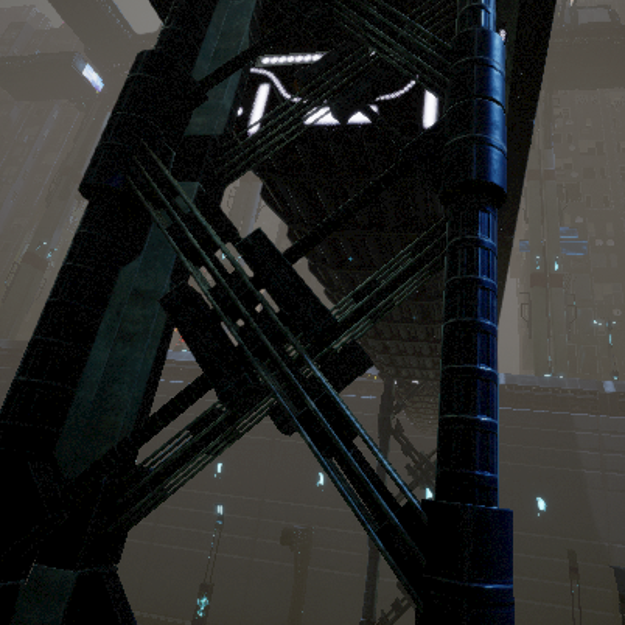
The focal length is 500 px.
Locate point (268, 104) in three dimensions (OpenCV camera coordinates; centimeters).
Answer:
(-52, -253, 584)

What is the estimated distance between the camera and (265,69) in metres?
5.99

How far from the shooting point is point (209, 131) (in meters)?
4.70

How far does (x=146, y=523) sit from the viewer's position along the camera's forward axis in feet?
103

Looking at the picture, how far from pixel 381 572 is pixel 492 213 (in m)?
27.7

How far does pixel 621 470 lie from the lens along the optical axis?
983 inches

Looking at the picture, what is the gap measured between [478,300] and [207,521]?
100 feet

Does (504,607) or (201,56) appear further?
(201,56)

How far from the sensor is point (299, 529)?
25997mm

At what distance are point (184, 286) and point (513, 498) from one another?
2749 cm

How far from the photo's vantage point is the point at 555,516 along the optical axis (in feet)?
83.4

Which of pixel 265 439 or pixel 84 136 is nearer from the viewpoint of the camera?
pixel 265 439

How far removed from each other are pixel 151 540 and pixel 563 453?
23154 millimetres

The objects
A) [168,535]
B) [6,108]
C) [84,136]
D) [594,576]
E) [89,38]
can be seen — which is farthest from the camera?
[6,108]

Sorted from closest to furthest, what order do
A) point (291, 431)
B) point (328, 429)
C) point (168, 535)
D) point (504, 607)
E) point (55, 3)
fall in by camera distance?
point (504, 607) < point (328, 429) < point (291, 431) < point (168, 535) < point (55, 3)

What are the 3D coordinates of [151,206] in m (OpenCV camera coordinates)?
(-1.11, -0.78, 3.60)

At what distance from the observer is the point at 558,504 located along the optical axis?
25.5 metres

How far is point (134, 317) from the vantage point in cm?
417

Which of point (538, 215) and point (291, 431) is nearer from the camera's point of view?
point (291, 431)

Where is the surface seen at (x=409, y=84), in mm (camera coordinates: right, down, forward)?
(1118, -2613, 5309)

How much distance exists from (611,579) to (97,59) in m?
56.1

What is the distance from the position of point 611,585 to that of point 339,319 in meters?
27.4

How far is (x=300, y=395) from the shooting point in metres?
2.79
